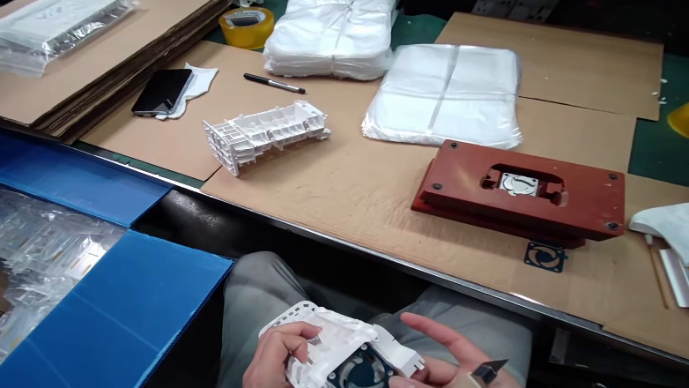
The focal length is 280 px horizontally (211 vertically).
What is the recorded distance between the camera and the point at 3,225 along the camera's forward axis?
0.498 meters

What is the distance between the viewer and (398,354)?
0.625 feet

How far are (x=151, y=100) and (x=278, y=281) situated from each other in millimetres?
484

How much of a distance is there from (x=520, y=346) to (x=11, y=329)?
0.809 m

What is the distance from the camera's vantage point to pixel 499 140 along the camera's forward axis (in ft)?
1.551

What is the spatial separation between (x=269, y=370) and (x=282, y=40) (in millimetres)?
633

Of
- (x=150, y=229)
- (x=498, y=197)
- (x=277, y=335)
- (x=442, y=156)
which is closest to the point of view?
(x=277, y=335)

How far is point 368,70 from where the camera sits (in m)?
0.559

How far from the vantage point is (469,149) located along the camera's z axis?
39.7 cm

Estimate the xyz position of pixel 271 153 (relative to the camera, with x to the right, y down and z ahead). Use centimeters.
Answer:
(-11.6, -8.2, 45.2)

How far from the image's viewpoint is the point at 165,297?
274 mm

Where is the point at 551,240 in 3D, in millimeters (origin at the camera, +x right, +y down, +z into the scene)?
(256, 80, 378)

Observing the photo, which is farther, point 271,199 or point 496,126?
point 496,126

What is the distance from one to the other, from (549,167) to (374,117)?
0.256 metres

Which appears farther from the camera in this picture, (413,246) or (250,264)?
(250,264)

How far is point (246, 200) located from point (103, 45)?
1.604ft

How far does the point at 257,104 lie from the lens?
20.61 inches

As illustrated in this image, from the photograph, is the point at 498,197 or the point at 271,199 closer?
the point at 498,197

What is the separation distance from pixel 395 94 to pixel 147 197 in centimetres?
47.4

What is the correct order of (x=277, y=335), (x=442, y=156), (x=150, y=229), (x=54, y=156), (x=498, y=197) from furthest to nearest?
(x=150, y=229) → (x=54, y=156) → (x=442, y=156) → (x=498, y=197) → (x=277, y=335)

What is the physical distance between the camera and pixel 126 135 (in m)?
0.473

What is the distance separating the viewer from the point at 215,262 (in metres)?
0.296

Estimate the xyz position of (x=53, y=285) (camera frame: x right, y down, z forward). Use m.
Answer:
(-0.519, 0.212, 0.424)
